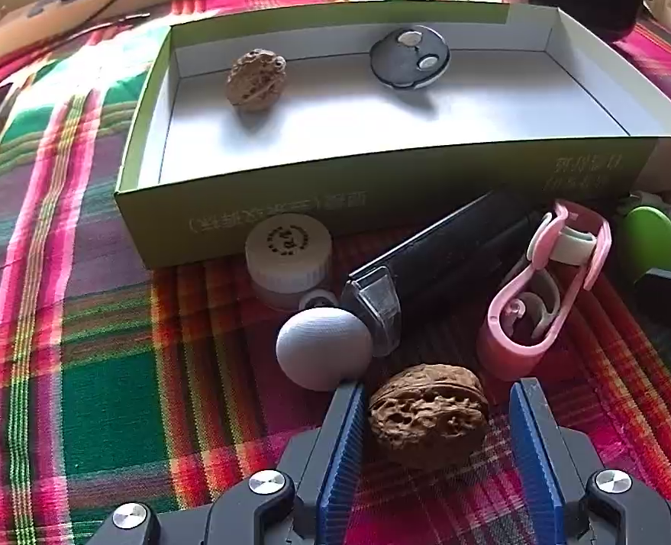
Length of the straight line joining the walnut at pixel (428, 414) and the spot at pixel (660, 225)? Answer: 104 mm
What's the distance to the walnut at pixel (428, 414) from the camera position? Answer: 102 mm
How far from the camera would you say the spot at pixel (653, 343) is? Answer: 134 mm
The spot at pixel (660, 225) vs the spot at pixel (338, 451), which is nearer the lens? Answer: the spot at pixel (338, 451)
